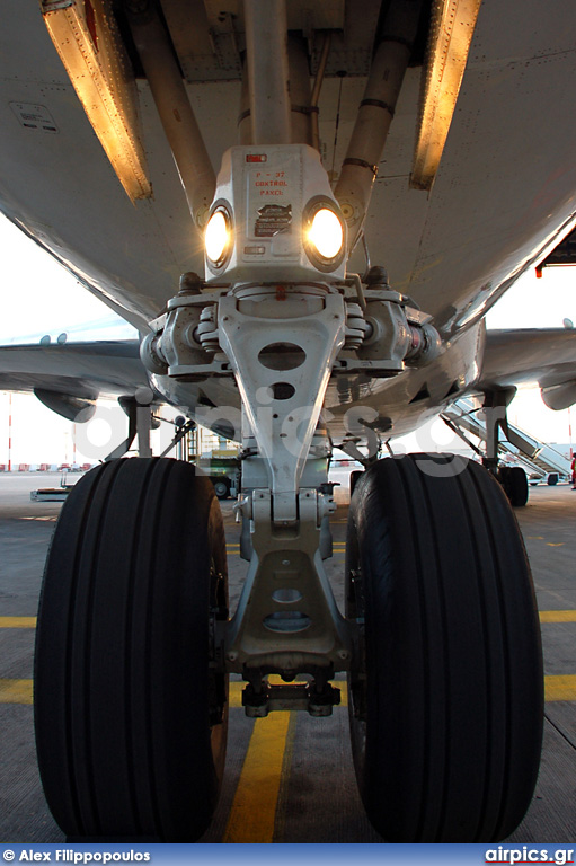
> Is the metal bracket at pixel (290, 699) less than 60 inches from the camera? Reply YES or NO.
NO.
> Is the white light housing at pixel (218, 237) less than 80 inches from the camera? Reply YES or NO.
NO.
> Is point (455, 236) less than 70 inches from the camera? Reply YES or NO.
NO.
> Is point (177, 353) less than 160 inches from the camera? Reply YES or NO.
YES.
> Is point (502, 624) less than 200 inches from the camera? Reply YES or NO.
YES.
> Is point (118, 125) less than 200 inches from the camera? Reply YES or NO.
YES.
